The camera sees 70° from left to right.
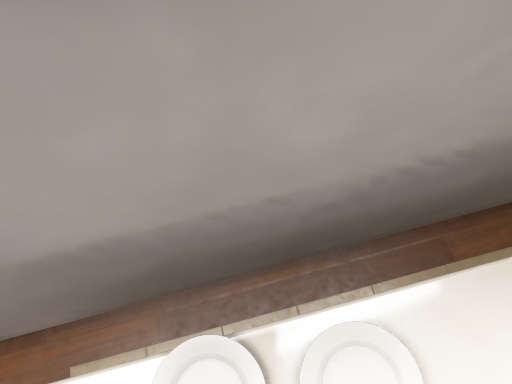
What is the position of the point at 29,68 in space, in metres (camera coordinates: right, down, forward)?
(-0.240, -0.131, 0.388)

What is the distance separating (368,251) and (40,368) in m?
1.36

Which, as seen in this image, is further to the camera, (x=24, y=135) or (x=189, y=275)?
(x=189, y=275)

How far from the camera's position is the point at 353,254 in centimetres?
148.6

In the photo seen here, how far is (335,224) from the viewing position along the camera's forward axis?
1.18 m

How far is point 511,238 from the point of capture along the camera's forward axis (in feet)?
4.77

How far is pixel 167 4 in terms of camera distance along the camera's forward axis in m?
0.36

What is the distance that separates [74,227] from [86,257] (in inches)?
7.51

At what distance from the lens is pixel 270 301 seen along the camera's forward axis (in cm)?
144.1

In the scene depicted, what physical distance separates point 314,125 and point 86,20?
38.0 centimetres

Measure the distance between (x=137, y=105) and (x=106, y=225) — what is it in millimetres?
382

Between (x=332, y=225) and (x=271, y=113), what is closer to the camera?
(x=271, y=113)

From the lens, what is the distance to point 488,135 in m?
0.84

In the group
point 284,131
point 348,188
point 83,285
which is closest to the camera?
point 284,131

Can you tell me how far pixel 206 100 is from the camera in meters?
0.50

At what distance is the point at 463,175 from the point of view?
1056 mm

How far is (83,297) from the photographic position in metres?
1.21

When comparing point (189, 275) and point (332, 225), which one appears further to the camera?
point (189, 275)

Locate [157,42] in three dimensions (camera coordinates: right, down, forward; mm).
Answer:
(-107, -163, 399)

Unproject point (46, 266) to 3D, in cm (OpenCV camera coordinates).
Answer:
(-51.0, 18.1, 89.3)

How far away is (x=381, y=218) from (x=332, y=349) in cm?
61.2

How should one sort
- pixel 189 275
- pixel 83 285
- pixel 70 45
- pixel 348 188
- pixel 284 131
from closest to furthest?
pixel 70 45 < pixel 284 131 < pixel 348 188 < pixel 83 285 < pixel 189 275

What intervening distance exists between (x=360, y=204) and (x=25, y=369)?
4.626 ft
